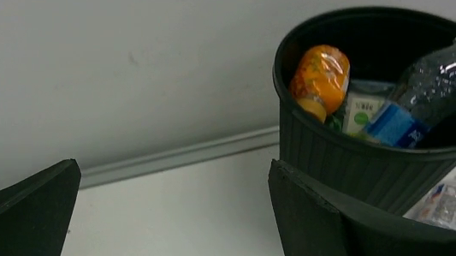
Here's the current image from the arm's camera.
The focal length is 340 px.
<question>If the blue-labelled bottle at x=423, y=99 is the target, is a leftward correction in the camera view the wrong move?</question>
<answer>Yes.</answer>
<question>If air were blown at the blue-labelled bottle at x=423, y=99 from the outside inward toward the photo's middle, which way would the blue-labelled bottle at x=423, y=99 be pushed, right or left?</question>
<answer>Left.</answer>
